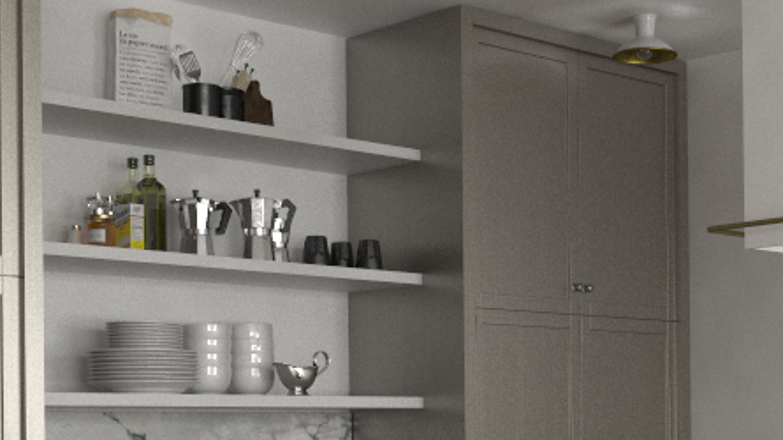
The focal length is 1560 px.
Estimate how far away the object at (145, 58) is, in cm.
432.8
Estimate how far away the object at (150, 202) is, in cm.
423.3
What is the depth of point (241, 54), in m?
4.341
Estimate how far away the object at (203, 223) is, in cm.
422.3
